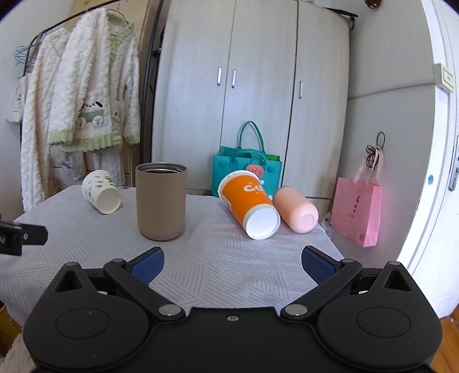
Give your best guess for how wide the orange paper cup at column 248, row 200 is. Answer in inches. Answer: ~2.7 inches.
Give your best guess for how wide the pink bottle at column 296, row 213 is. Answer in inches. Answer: ~2.2 inches.
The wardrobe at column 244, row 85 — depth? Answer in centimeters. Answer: ~95.6 centimeters.
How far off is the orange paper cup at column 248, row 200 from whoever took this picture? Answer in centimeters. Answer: ~34.3 centimeters.
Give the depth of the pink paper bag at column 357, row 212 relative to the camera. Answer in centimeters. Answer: ~82.3 centimeters.
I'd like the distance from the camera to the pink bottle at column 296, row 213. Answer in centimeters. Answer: ~35.7 centimeters.
